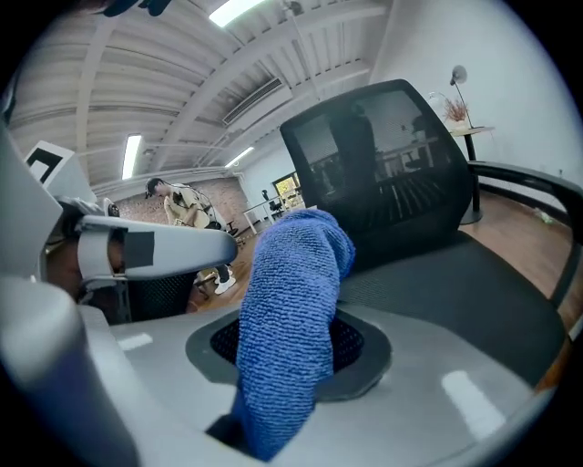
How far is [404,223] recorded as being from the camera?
12.10 inches

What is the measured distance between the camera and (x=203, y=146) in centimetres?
267.9

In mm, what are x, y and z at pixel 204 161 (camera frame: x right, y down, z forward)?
(-2553, -2070, 3608)

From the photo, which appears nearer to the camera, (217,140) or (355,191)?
(355,191)

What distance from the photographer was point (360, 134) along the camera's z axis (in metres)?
0.309

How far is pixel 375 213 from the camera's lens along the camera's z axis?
0.322 metres

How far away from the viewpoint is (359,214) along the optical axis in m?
0.331

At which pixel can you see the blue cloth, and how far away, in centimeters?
(297, 301), 5.6 centimeters

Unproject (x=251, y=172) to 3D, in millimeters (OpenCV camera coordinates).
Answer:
(-1450, -2286, 5251)

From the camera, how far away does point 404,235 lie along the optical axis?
318mm

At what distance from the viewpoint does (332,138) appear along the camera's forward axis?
33.9 cm

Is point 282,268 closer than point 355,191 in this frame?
Yes

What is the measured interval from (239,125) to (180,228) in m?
3.597

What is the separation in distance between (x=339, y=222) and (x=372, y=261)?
165 millimetres

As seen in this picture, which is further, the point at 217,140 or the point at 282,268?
the point at 217,140

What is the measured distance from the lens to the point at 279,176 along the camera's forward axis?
5.139 m

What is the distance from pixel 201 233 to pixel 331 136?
41.5cm

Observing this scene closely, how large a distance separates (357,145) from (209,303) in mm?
1886
